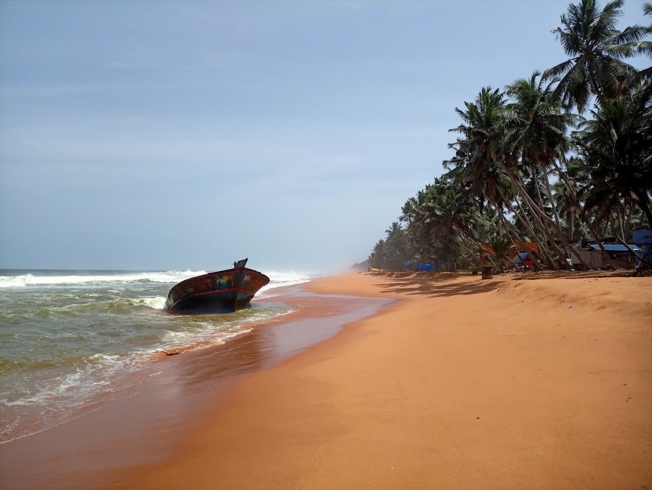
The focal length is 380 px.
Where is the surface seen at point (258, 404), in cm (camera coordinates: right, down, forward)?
(-90, 211, 505)

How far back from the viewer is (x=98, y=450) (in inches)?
162

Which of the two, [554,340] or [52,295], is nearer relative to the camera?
[554,340]

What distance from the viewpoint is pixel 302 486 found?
3020 mm

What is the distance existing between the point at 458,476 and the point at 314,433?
60.1 inches

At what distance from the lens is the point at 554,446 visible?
3109mm

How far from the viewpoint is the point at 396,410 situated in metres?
4.23

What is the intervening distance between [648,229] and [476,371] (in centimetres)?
2551

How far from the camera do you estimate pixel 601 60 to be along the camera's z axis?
69.4 ft

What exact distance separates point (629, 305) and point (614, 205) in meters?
14.6

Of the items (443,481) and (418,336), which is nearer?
(443,481)

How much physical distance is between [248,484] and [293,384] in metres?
2.70

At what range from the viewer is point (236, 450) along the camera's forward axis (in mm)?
3768

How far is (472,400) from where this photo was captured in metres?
4.21

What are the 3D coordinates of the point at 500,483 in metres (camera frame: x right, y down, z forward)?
(1.27, 1.73, 2.78)

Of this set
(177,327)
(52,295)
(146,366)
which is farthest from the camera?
(52,295)

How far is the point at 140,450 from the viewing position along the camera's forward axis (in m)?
4.04

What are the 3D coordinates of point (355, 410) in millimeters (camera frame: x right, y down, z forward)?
(339, 1900, 4383)

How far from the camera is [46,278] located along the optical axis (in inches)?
2169

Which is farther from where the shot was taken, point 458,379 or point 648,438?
point 458,379

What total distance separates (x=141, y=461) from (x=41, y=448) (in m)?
1.42

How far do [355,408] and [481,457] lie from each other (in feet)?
5.40

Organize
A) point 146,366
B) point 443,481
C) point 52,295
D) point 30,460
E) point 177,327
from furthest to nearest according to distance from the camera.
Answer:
point 52,295
point 177,327
point 146,366
point 30,460
point 443,481
